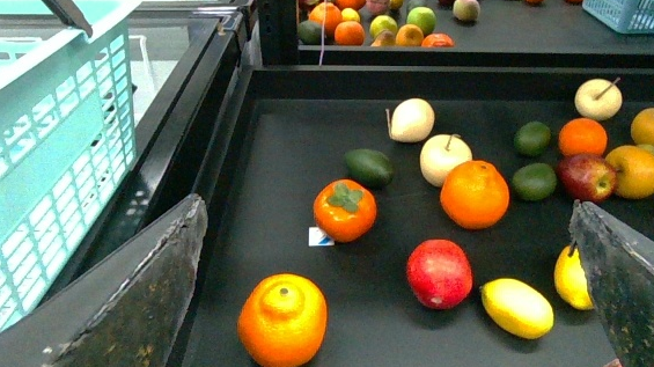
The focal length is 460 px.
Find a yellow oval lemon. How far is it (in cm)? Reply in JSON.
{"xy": [516, 307], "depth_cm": 53.0}
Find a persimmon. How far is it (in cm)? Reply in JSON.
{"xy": [343, 211], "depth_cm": 63.2}
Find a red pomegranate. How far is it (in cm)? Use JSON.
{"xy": [438, 271], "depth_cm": 54.2}
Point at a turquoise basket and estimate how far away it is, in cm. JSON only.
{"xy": [45, 147], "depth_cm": 36.1}
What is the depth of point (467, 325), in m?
0.548
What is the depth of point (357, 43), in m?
1.253
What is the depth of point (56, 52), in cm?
35.5
